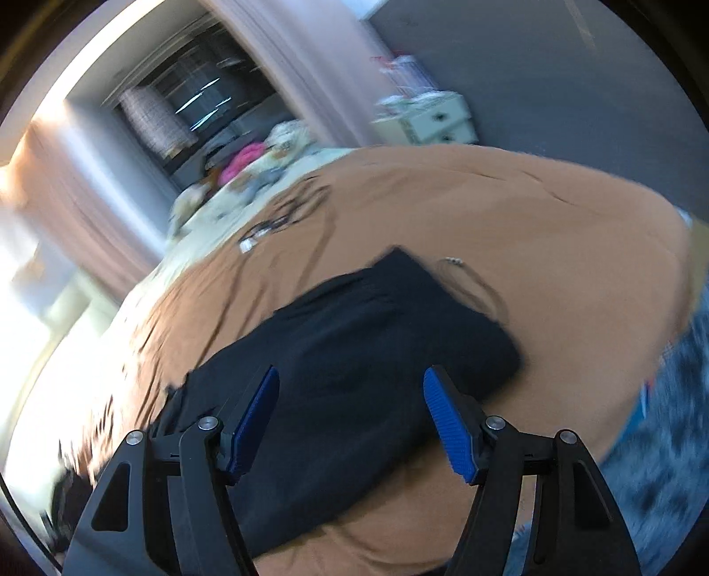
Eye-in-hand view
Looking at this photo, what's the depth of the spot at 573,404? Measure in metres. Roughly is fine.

The distance between the lens and the spot at 573,404 is 0.14 m.

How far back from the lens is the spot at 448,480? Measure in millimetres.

Looking through the camera, the spot at 448,480 is about 159 mm away.

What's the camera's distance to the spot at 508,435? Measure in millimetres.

From the lens, the spot at 508,435 is about 66 mm away.

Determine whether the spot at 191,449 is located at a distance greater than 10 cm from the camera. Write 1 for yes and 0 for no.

0

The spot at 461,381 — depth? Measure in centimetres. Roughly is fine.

The estimated depth of the spot at 461,381 from the camera is 19 cm.

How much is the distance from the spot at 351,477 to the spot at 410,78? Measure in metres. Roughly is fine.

In the real scene, the spot at 351,477 and the spot at 410,78 are separated by 1.81 m, point to point.

